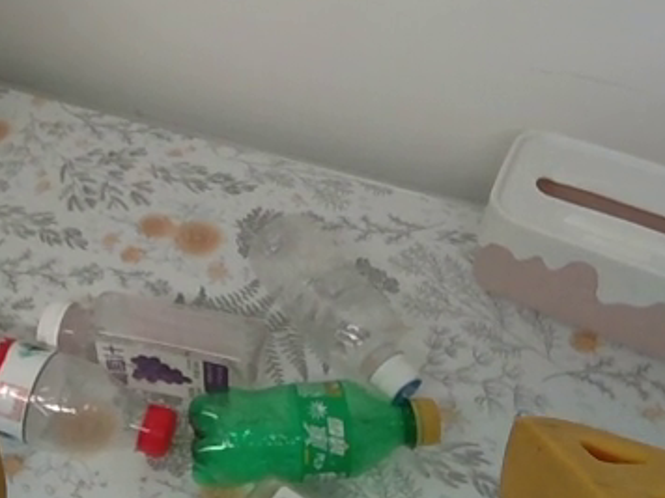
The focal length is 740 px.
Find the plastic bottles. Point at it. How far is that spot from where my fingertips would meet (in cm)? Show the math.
Where the fingertips would meet: at (253, 458), depth: about 9.4 cm
Plastic bottles: at (301, 435), depth: about 44.6 cm
Ahead = object depth - fingertip depth = 44.6 - 9.4 = 35.2 cm
Right of the fingertips: about 3.2 cm
Down from the fingertips: about 11.5 cm
Distance = sqrt(ahead^2 + right^2 + down^2) = sqrt(35.2^2 + 3.2^2 + 11.5^2) = 37.2 cm
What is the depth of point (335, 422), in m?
0.449
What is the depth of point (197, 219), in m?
0.659
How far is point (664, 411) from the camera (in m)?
0.521
